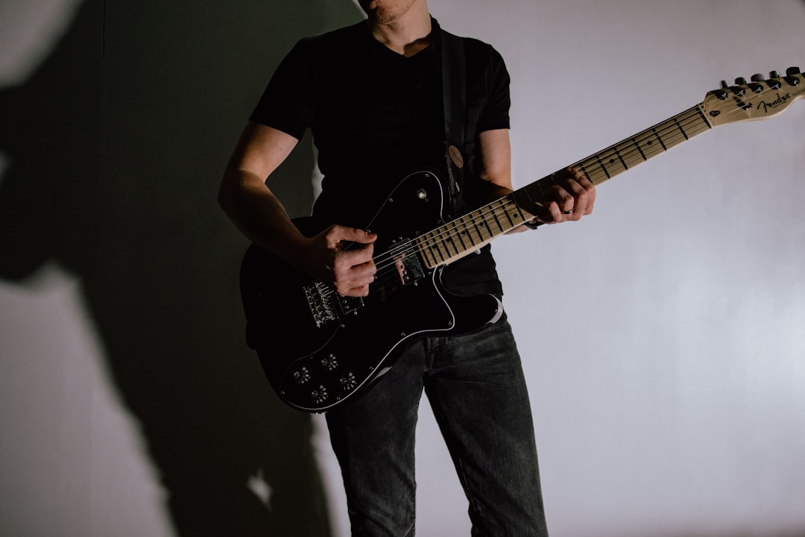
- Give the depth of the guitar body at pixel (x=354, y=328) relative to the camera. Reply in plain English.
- The camera is 1031 mm from the guitar body at pixel (x=354, y=328).
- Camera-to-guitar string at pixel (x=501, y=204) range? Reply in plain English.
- Close to 1068 mm.
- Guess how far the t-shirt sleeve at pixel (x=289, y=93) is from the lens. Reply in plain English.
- I'd estimate 1086 mm.
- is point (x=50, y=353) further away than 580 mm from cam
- yes
